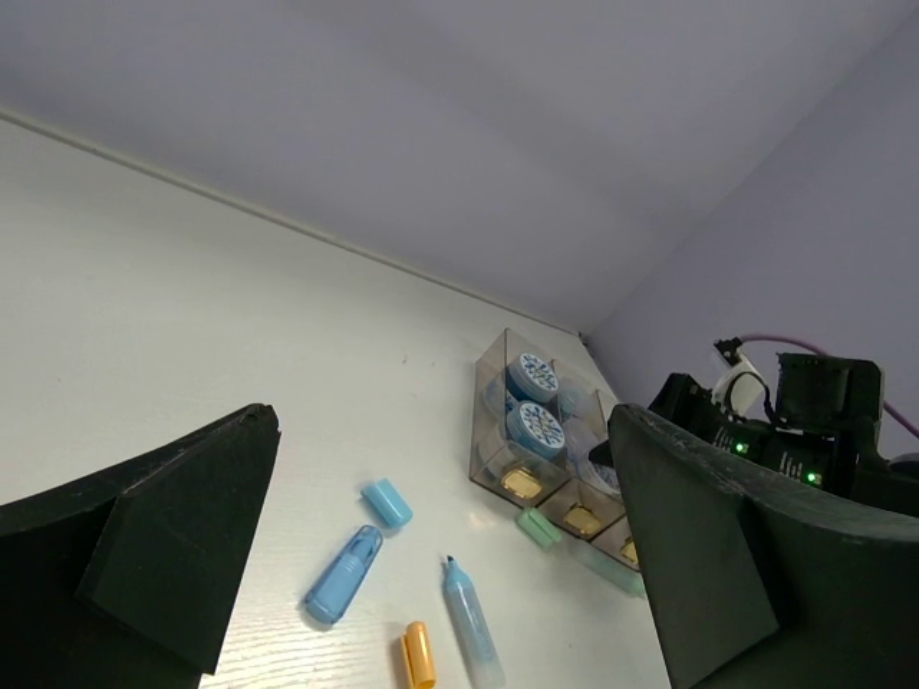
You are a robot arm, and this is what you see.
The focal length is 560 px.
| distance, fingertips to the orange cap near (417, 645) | 285 millimeters. |
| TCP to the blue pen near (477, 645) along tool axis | 10 millimeters. |
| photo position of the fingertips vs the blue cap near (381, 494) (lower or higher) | Higher. |
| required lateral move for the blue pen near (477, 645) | Right. |
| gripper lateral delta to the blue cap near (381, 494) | 60 millimeters left. |
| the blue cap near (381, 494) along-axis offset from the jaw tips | 115 millimeters. |
